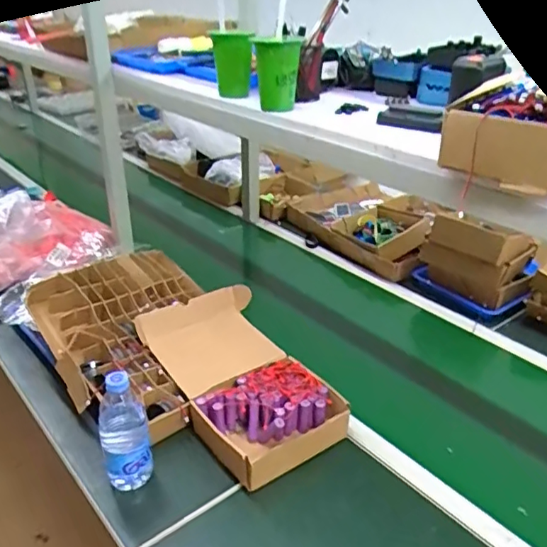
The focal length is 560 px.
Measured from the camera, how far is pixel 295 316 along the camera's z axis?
1787 millimetres

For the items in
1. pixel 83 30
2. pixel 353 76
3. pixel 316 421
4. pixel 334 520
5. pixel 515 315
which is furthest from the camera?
pixel 83 30

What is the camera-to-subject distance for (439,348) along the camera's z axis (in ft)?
4.911

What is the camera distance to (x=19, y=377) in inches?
42.93

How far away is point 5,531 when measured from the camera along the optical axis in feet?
5.335

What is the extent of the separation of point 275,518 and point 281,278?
3.233 ft

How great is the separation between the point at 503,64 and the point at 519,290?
630 mm

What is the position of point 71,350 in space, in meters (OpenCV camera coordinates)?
(-0.376, 0.143, 1.050)

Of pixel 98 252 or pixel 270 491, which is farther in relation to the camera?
pixel 98 252

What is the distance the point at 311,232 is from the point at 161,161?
1.106m

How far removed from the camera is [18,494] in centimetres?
169.3

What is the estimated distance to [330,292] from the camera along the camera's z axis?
1.694m

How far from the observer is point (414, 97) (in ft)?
3.496

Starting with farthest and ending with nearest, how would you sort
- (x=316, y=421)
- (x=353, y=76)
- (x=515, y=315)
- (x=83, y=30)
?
(x=83, y=30) > (x=515, y=315) > (x=353, y=76) > (x=316, y=421)

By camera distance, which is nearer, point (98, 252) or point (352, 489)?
point (352, 489)

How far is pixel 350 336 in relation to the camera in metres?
1.728

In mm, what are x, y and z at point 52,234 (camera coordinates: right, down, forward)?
(-548, -97, 1395)

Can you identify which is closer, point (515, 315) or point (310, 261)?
point (515, 315)

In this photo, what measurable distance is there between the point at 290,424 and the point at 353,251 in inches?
29.93

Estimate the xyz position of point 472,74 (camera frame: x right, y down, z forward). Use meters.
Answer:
(0.315, -0.316, 0.892)

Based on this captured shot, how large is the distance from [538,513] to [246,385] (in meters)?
0.727

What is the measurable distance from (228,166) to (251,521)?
1.439 metres

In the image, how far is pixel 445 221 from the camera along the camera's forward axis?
4.566ft
